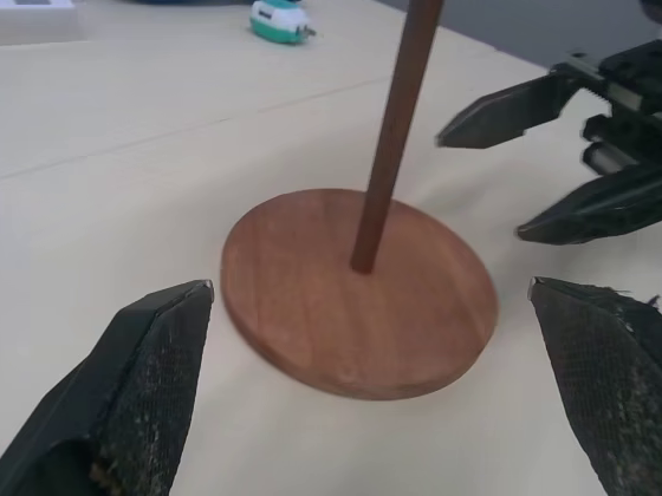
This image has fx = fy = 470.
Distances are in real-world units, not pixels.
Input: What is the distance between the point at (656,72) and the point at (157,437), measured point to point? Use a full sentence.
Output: The point at (656,72) and the point at (157,437) sit about 9.1 inches from each other.
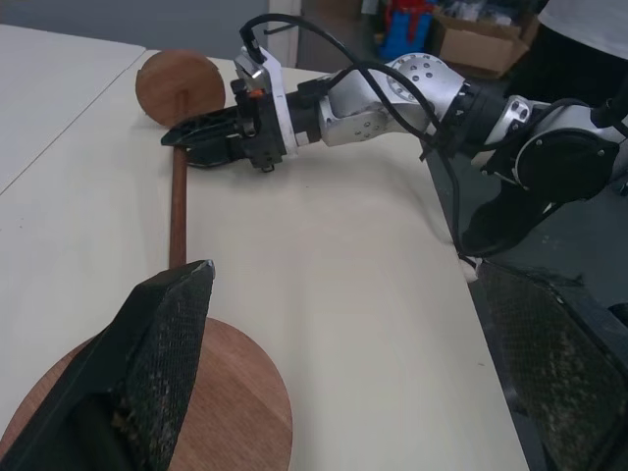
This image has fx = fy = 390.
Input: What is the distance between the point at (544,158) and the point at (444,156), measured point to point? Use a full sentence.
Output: The point at (544,158) and the point at (444,156) sit about 3.0 inches from each other.
